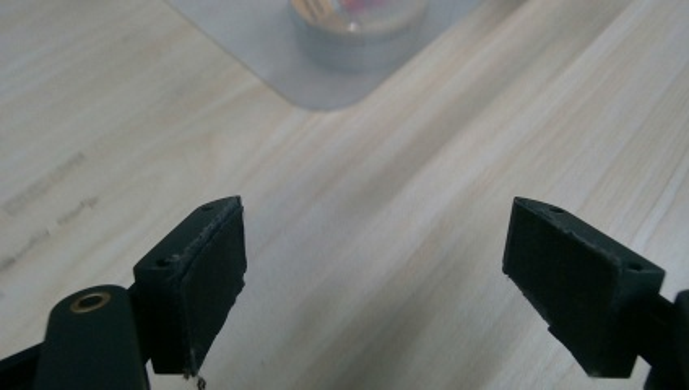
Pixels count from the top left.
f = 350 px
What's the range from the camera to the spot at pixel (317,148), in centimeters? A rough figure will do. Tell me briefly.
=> The depth of the spot at pixel (317,148) is 17 cm.
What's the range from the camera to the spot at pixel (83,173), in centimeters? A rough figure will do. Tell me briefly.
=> The depth of the spot at pixel (83,173) is 17 cm.
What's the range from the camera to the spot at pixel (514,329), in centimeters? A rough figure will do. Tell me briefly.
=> The depth of the spot at pixel (514,329) is 13 cm.
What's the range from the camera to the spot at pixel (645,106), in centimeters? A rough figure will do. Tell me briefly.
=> The depth of the spot at pixel (645,106) is 17 cm.
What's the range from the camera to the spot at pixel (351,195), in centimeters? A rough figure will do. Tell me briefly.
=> The depth of the spot at pixel (351,195) is 15 cm.
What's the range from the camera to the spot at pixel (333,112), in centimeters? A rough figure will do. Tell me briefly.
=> The depth of the spot at pixel (333,112) is 17 cm.
